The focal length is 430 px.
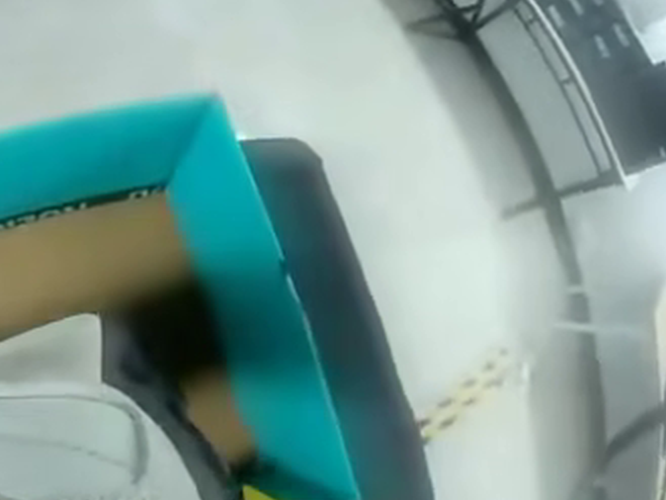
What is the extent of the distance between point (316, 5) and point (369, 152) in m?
0.81

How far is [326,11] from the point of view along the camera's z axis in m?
1.84

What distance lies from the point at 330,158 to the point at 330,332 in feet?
3.94

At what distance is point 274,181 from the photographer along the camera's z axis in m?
0.45

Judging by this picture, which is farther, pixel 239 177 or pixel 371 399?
pixel 371 399

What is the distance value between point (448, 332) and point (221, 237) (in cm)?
153.3

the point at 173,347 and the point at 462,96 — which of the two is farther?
the point at 462,96

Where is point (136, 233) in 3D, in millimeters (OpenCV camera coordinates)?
(-171, -18, 350)

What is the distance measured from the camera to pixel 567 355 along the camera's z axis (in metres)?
2.31

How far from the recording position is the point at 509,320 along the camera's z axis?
6.500ft

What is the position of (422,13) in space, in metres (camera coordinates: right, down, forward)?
(0.635, -1.451, 2.317)

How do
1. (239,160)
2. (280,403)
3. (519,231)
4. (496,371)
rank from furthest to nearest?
(519,231)
(496,371)
(280,403)
(239,160)

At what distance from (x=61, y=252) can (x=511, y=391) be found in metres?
2.05

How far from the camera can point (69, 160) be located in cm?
24.4

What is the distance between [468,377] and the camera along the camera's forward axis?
171.8cm

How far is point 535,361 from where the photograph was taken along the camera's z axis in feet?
6.80

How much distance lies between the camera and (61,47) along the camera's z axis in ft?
3.63

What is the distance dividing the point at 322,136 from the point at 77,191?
135.2cm

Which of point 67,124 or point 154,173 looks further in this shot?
point 154,173

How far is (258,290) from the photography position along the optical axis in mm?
285

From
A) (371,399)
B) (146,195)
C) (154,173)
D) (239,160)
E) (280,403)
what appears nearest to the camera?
(239,160)

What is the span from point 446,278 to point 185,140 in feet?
5.20

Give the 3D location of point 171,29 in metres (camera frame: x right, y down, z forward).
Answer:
(-0.523, -0.842, 1.355)
